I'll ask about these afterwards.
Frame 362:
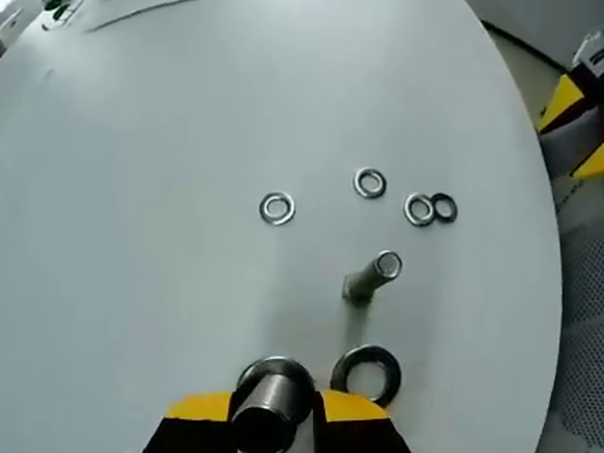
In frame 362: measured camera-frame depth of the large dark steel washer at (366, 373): 5.2in
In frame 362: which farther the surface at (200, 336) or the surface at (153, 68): the surface at (153, 68)
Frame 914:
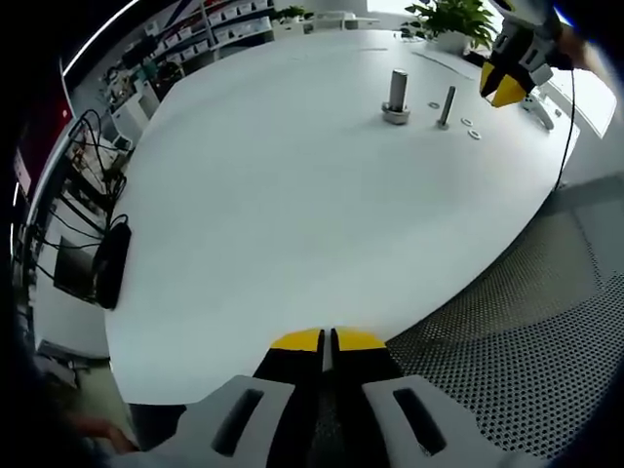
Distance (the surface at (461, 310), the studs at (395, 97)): 8.7in
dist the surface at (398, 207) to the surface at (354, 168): 2.2in
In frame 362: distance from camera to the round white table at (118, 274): 5.9in
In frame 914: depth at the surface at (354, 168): 7.1in
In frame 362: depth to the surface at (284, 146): 7.0in
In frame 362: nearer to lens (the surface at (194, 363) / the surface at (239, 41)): the surface at (194, 363)
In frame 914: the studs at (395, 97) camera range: 7.2in
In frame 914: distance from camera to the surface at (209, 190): 7.5in
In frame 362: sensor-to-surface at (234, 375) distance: 5.2in
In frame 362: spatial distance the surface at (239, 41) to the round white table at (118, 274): 8.7in
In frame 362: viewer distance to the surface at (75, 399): 4.8in
